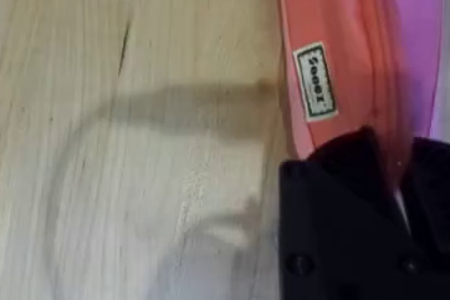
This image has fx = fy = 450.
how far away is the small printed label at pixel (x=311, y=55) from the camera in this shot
21.7 cm
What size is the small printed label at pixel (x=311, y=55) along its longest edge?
3.6 cm
